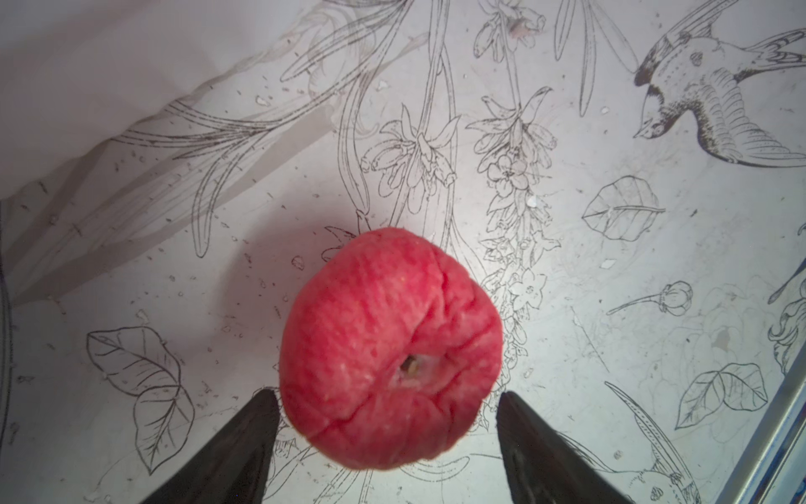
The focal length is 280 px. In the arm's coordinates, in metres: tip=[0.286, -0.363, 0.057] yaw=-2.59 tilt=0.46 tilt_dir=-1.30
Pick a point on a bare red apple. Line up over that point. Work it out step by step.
Bare red apple: pixel (391, 349)
Going straight down, the gripper lands at: (389, 406)
Offset right in the picture ≈ -0.002 m
Offset up in the picture ≈ 0.025 m
Picture right, in the arm's axes = (cos(yaw), sin(yaw)) = (cos(-2.59), sin(-2.59)) = (-0.852, -0.524)
Picture up, in the arm's axes = (-sin(yaw), cos(yaw)) = (0.524, -0.852)
Move = offset right × picture right + offset up × picture up = -0.002 × (-0.852, -0.524) + 0.025 × (0.524, -0.852) = (0.015, -0.020) m
Target = tip + move = (0.286, -0.363) + (0.015, -0.020) = (0.301, -0.383) m
Length of the move = √(0.015² + (-0.020)²) = 0.025 m
Lined up before moving (within 0.02 m)? 0.025 ≥ 0.02, so no
